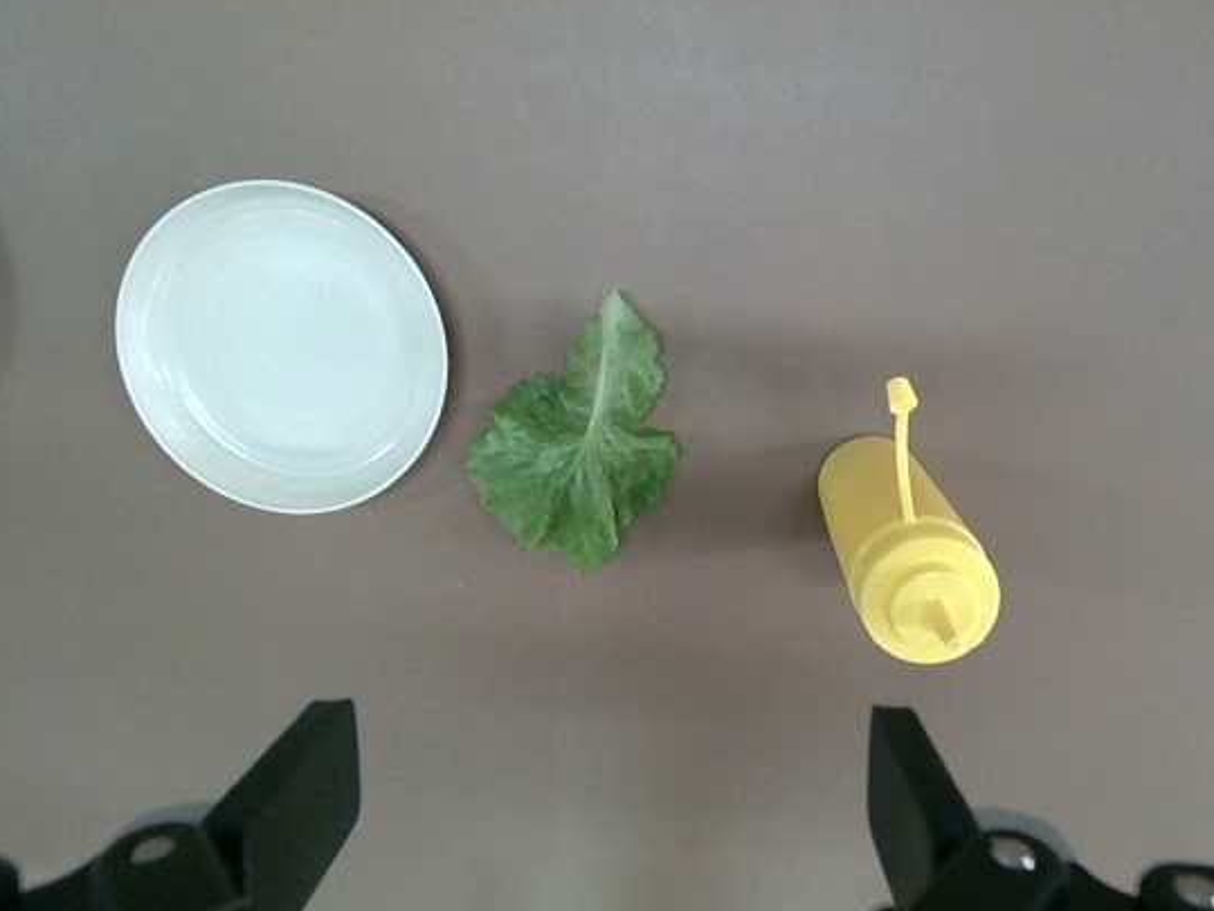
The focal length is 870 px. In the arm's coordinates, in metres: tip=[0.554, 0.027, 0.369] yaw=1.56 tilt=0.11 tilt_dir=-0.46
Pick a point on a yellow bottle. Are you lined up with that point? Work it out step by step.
Yellow bottle: at (922, 576)
Going straight down, the gripper lands at: (684, 378)
Offset right in the picture: about 0.107 m
Offset up in the picture: about -0.056 m
Picture right, in the arm's axes = (cos(yaw), sin(yaw)) = (cos(1.56), sin(1.56)) = (0.011, 1.000)
Picture up, in the arm's axes = (-sin(yaw), cos(yaw)) = (-1.000, 0.011)
Move = offset right * picture right + offset up * picture up = 0.107 * (0.011, 1.000) + (-0.056) * (-1.000, 0.011) = (0.057, 0.106) m
Goal = tip + move = (0.554, 0.027) + (0.057, 0.106) = (0.611, 0.133) m
Length of the move = sqrt(0.057^2 + 0.106^2) = 0.120 m
Lined up (within 0.02 m)? 0.120 >= 0.02, so no
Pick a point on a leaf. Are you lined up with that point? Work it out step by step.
Leaf: at (567, 464)
Going straight down, the gripper lands at: (684, 378)
Offset right in the picture: about -0.070 m
Offset up in the picture: about -0.049 m
Picture right, in the arm's axes = (cos(yaw), sin(yaw)) = (cos(1.56), sin(1.56)) = (0.011, 1.000)
Picture up, in the arm's axes = (-sin(yaw), cos(yaw)) = (-1.000, 0.011)
Move = offset right * picture right + offset up * picture up = -0.070 * (0.011, 1.000) + (-0.049) * (-1.000, 0.011) = (0.048, -0.071) m
Goal = tip + move = (0.554, 0.027) + (0.048, -0.071) = (0.602, -0.044) m
Length of the move = sqrt(0.048^2 + (-0.071)^2) = 0.086 m
Lined up (within 0.02 m)? 0.086 >= 0.02, so no
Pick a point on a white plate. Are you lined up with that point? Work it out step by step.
White plate: at (282, 349)
Going straight down, the gripper lands at: (684, 378)
Offset right in the picture: about -0.245 m
Offset up in the picture: about 0.021 m
Picture right, in the arm's axes = (cos(yaw), sin(yaw)) = (cos(1.56), sin(1.56)) = (0.011, 1.000)
Picture up, in the arm's axes = (-sin(yaw), cos(yaw)) = (-1.000, 0.011)
Move = offset right * picture right + offset up * picture up = -0.245 * (0.011, 1.000) + 0.021 * (-1.000, 0.011) = (-0.024, -0.245) m
Goal = tip + move = (0.554, 0.027) + (-0.024, -0.245) = (0.530, -0.218) m
Length of the move = sqrt((-0.024)^2 + (-0.245)^2) = 0.246 m
Lined up (within 0.02 m)? 0.246 >= 0.02, so no
